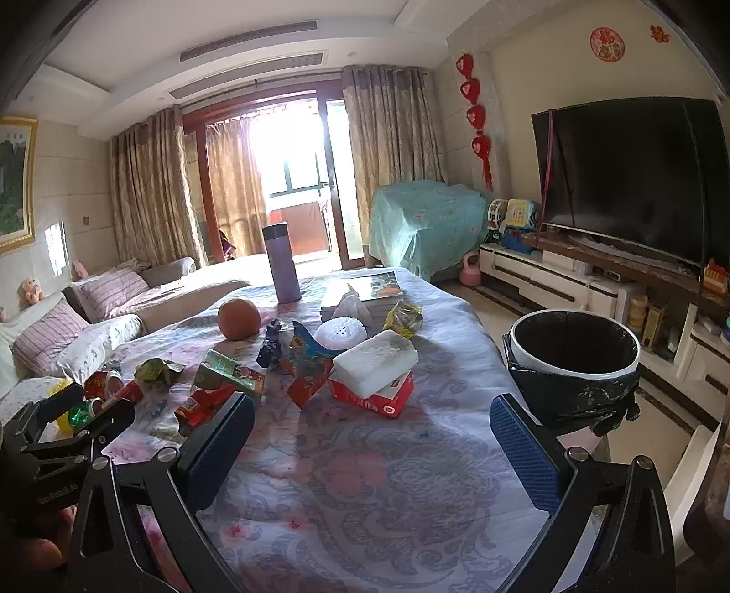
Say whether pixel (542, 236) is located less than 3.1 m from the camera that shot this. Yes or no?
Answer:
Yes
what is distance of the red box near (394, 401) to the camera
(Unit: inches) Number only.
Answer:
10.5
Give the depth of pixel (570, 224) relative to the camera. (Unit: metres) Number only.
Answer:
1.210
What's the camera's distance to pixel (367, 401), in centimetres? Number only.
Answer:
28.0
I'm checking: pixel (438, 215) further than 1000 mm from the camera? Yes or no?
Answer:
Yes
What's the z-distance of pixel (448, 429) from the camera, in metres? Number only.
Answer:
0.236
